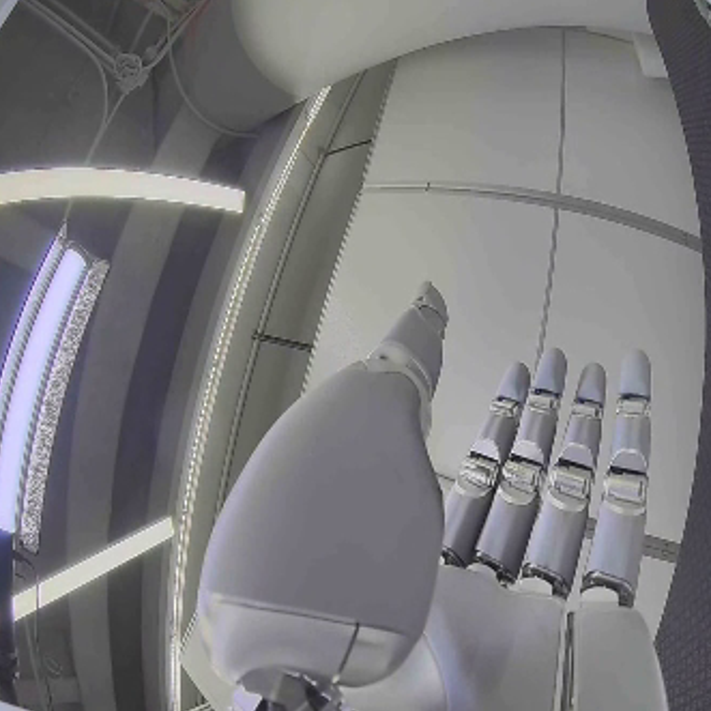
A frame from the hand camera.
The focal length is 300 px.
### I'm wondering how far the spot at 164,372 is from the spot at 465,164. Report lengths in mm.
1689

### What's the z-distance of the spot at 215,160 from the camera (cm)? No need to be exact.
176

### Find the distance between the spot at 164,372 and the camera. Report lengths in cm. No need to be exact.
150

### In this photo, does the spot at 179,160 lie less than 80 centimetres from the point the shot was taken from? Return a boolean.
False

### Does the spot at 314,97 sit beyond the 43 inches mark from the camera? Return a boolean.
True

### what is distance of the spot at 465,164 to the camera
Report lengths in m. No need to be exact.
0.98

